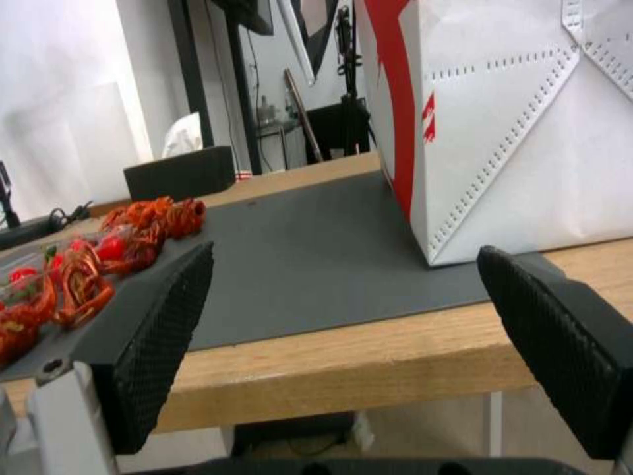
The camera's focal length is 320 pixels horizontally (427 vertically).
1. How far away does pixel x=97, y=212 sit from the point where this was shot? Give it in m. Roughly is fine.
approximately 0.84 m
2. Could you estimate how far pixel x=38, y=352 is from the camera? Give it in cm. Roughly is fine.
approximately 25 cm
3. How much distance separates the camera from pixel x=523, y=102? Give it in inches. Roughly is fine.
approximately 8 in
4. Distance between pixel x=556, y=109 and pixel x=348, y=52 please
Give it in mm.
approximately 2012 mm
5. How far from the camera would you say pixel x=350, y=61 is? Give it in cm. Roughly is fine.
approximately 201 cm
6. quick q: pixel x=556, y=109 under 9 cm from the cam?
no
